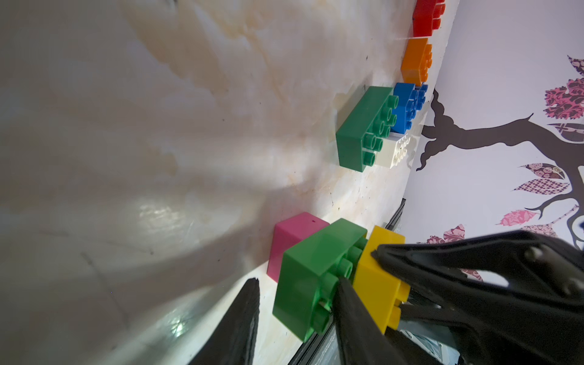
> Suppose we store range-from-camera for the green brick at [368, 124] and the yellow brick at [382, 292]. Which gets the minimum of the two ranges, the yellow brick at [382, 292] or the green brick at [368, 124]?
the yellow brick
> With two side-by-side cameras at this spot, which would have the smaller pixel offset between views: the yellow brick at [382, 292] or the green brick at [368, 124]?
the green brick
> Because of the yellow brick at [382, 292], which side of the frame is the safe lane, left or right?
left
